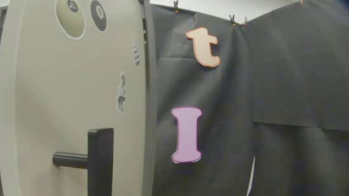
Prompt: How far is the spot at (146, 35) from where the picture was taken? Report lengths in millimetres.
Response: Roughly 467 millimetres

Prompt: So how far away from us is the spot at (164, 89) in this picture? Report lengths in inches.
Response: Roughly 41.8 inches

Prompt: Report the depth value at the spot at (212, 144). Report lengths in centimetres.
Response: Roughly 110.9 centimetres

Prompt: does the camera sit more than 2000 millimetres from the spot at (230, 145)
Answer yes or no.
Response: No

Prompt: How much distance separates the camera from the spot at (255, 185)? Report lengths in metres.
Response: Roughly 1.099 metres

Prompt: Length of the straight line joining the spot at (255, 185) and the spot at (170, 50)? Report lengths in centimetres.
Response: Roughly 97.2 centimetres

